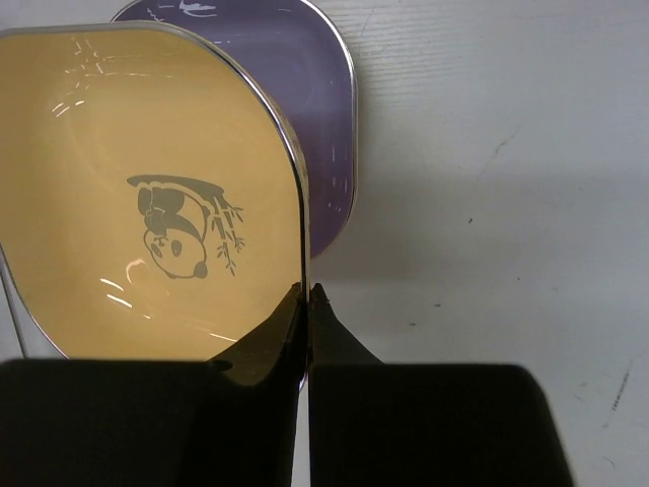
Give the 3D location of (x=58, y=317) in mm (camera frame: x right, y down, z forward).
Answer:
(-125, 32, 185)

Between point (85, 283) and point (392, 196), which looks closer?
point (85, 283)

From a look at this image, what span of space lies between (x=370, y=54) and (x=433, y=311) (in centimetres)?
16.7

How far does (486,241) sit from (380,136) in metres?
0.093

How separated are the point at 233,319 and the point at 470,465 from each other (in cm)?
16.4

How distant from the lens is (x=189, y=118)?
0.511ft

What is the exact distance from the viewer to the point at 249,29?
0.221m

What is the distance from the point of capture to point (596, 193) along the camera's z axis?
22.8 cm

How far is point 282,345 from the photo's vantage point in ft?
0.290

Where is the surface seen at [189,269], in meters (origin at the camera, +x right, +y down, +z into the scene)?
(-0.062, 0.009, 0.181)

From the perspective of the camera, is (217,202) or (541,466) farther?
(217,202)

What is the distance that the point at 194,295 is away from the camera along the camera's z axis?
18.6cm

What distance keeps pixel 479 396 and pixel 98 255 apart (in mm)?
200

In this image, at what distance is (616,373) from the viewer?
259 millimetres

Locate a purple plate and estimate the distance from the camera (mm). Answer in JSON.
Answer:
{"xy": [319, 112], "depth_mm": 231}

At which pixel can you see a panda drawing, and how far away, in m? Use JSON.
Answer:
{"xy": [142, 193], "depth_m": 0.174}

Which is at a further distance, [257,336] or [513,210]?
[513,210]

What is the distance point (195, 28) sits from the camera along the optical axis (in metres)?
0.223

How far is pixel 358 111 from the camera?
238 millimetres
